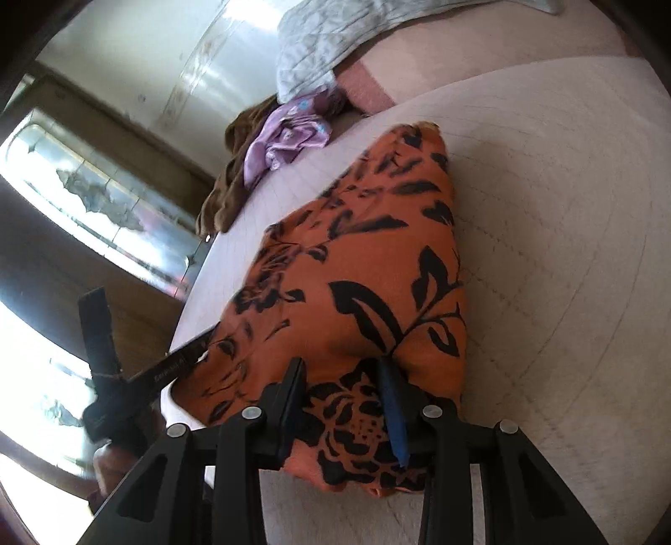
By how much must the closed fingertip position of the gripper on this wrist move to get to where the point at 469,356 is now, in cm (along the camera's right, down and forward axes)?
(7.4, 0.0, 0.5)

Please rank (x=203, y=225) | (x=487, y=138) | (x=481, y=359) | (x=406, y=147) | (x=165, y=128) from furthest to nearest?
(x=165, y=128) > (x=203, y=225) > (x=487, y=138) > (x=406, y=147) > (x=481, y=359)

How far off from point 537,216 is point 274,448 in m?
0.202

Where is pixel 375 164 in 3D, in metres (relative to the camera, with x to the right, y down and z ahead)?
(0.029, -0.107, 0.192)

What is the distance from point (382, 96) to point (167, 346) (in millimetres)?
1072

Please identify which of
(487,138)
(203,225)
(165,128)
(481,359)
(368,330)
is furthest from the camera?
(165,128)

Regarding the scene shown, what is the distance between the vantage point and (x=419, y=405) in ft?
0.255

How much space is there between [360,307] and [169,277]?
105.5 centimetres

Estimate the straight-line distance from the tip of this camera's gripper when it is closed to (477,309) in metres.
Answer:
0.090

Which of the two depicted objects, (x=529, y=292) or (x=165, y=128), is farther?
(x=165, y=128)

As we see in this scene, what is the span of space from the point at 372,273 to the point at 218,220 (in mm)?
629

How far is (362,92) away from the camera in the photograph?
415 millimetres

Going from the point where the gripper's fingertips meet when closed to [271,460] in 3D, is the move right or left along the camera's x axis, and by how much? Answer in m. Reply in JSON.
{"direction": "left", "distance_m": 0.021}

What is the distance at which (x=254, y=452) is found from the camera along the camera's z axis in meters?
0.062

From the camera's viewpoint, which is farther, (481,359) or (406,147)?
(406,147)

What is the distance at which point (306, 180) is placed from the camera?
432 mm

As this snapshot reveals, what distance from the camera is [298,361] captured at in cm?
10.3

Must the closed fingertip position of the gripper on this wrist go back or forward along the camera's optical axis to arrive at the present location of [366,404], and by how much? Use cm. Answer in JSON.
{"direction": "back", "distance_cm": 3.2}

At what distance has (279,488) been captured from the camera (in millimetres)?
162

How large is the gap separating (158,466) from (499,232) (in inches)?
8.60

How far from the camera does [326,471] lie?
0.085 m

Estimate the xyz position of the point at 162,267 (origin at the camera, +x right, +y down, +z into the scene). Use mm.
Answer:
(-724, -114, 868)

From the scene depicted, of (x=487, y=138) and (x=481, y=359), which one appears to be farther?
(x=487, y=138)

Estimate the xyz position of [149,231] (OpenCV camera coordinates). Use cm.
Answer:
(-78.5, -26.2, 82.3)

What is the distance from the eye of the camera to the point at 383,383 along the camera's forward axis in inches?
3.67

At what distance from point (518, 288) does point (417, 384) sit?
0.094 metres

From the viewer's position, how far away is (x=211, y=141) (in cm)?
89.7
